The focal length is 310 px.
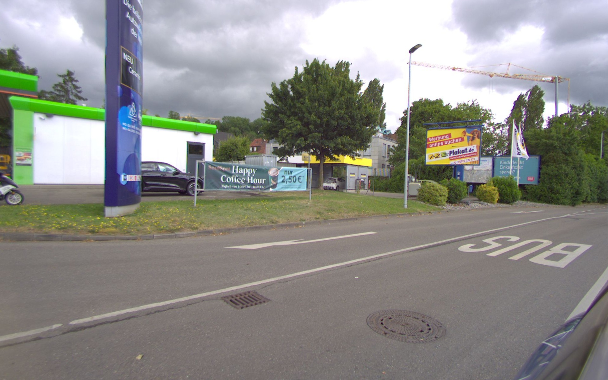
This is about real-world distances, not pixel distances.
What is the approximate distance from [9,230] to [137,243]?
8.74 feet

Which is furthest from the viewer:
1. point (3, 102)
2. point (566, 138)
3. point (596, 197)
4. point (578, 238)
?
point (596, 197)

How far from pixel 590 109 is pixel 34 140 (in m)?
57.7

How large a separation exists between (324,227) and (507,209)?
16597 mm

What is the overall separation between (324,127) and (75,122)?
1358 cm

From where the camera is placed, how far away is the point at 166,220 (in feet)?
28.5

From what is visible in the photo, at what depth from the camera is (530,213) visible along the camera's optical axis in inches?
726

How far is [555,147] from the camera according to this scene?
3041 cm

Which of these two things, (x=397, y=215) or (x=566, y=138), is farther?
(x=566, y=138)

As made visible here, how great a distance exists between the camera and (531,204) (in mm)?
25495

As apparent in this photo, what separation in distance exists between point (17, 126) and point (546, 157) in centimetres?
3996

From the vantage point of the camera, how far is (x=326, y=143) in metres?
18.3

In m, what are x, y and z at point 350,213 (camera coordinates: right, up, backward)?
(2.01, -1.05, -12.61)

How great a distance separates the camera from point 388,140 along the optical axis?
47532 mm

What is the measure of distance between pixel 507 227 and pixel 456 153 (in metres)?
11.7

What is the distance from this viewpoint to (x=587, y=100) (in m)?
37.2

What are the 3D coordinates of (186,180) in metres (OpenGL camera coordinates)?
(-5.67, 0.26, -15.66)

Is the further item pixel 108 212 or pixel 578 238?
pixel 578 238

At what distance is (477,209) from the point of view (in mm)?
19485

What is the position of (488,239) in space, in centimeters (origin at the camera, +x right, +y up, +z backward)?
(546, -149, -912)

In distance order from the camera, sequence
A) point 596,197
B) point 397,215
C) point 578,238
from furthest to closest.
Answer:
point 596,197 → point 397,215 → point 578,238

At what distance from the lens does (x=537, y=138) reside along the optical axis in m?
30.1

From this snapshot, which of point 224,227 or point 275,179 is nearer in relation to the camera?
point 224,227
